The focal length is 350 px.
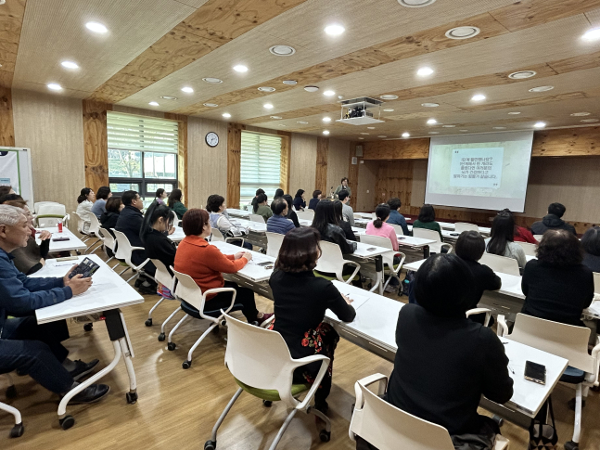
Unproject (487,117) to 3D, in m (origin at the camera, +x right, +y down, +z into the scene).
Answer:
(3.71, -2.13, 6.87)

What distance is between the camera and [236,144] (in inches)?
355

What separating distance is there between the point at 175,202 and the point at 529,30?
17.0ft

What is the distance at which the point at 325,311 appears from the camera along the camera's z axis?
1.95 m

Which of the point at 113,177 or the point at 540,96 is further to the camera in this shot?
the point at 113,177

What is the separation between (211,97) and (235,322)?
17.3 ft

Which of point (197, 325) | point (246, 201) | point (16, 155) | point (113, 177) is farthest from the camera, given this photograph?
point (246, 201)

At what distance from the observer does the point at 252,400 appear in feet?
7.75

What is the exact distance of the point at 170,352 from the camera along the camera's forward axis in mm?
2928

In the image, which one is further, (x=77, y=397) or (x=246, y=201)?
(x=246, y=201)

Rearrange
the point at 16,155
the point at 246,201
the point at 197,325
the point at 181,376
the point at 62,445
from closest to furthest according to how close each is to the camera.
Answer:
the point at 62,445 < the point at 181,376 < the point at 197,325 < the point at 16,155 < the point at 246,201

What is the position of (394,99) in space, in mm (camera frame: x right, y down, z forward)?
(1557, -2061, 5698)

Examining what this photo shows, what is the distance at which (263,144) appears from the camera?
1003cm

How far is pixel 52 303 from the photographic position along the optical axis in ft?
6.40

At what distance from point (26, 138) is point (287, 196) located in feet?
15.7

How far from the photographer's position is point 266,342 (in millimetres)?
1565

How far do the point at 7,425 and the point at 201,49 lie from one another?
3524 mm

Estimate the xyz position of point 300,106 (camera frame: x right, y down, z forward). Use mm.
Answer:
(16, -2234, 6500)

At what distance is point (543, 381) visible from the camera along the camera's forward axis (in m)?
1.41

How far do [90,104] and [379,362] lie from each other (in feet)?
23.2

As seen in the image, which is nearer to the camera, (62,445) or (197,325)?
(62,445)

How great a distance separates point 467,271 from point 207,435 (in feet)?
5.71

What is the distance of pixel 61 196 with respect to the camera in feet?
21.9
